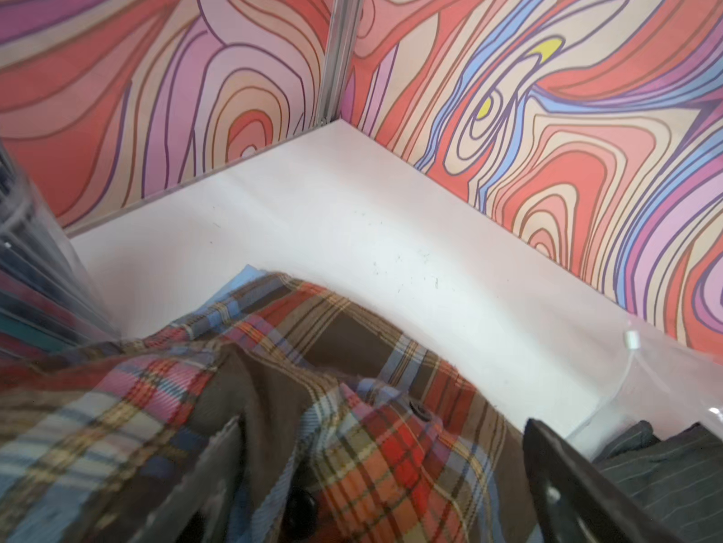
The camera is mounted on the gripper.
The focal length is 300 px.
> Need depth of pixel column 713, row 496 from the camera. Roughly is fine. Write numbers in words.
two hundred eighty millimetres
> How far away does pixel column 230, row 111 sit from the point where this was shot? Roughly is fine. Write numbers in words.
four hundred forty millimetres
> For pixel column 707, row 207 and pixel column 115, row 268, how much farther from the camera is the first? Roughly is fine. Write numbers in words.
one hundred millimetres
